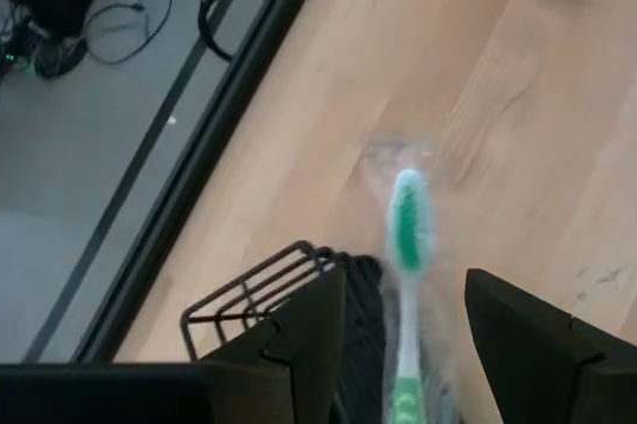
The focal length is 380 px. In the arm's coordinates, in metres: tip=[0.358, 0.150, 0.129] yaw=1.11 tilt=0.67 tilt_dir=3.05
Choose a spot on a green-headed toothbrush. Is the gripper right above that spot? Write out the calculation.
Green-headed toothbrush: at (407, 282)
Going straight down, the gripper lands at: (446, 301)
Gap right in the image ≈ -0.024 m
Gap up in the image ≈ 0.012 m
Image right, in the arm's axes = (cos(yaw), sin(yaw)) = (cos(1.11), sin(1.11)) = (0.445, 0.896)
Image up, in the arm's axes = (-sin(yaw), cos(yaw)) = (-0.896, 0.445)
Move = gap right · image right + gap up · image up = -0.024 · (0.445, 0.896) + 0.012 · (-0.896, 0.445) = (-0.021, -0.016) m
Target = tip + move = (0.358, 0.150) + (-0.021, -0.016) = (0.337, 0.134) m
Length of the move = √((-0.021)² + (-0.016)²) = 0.026 m
Lined up (within 0.02 m)? 0.026 ≥ 0.02, so no
